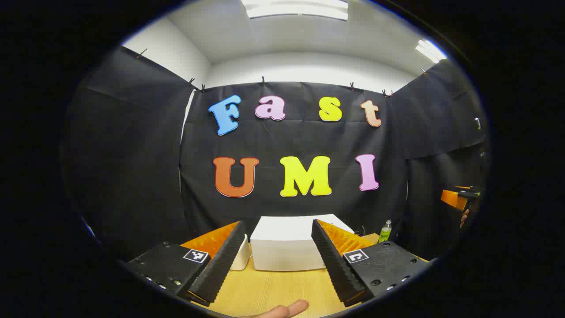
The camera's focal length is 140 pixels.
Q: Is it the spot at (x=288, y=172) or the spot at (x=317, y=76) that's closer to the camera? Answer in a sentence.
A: In the comparison between the spot at (x=288, y=172) and the spot at (x=317, y=76), the closer to the camera is the spot at (x=288, y=172).
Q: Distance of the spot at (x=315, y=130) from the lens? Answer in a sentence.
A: In this image, the depth of the spot at (x=315, y=130) is roughly 936 millimeters.
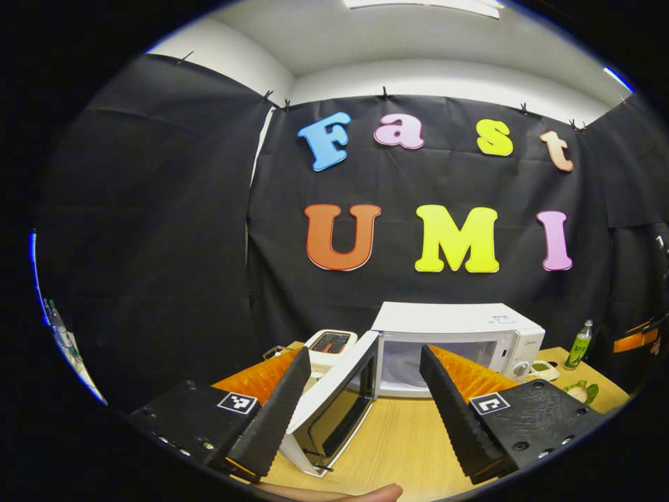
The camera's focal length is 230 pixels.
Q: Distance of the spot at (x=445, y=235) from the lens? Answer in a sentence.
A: In this image, the depth of the spot at (x=445, y=235) is roughly 767 millimeters.
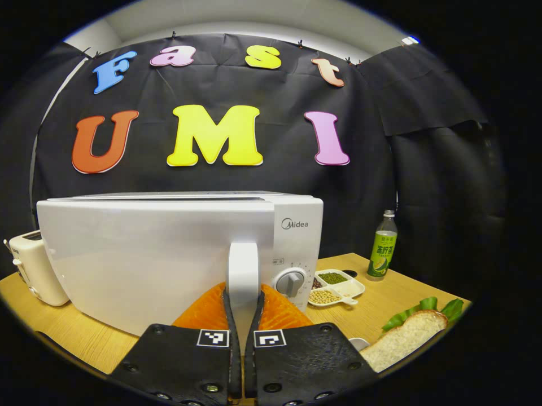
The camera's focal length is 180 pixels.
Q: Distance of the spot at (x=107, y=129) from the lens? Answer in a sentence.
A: In this image, the depth of the spot at (x=107, y=129) is roughly 427 millimeters.
